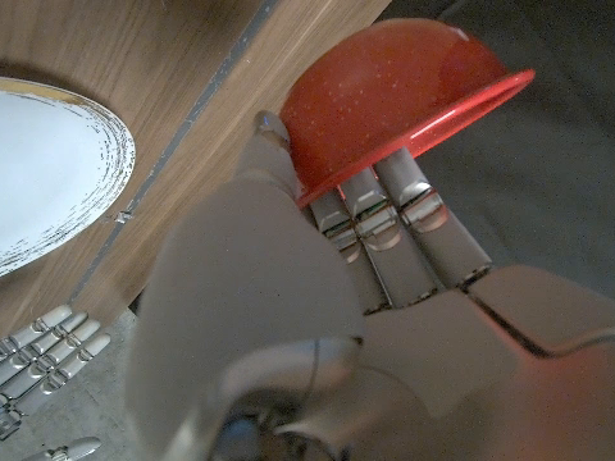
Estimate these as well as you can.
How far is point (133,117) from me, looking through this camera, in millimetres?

300 millimetres

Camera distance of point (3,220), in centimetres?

30.0 centimetres

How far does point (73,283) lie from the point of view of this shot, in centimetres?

52.5 centimetres

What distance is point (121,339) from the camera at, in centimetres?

93.3 centimetres

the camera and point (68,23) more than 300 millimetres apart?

nope

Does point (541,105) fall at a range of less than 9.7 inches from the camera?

nope

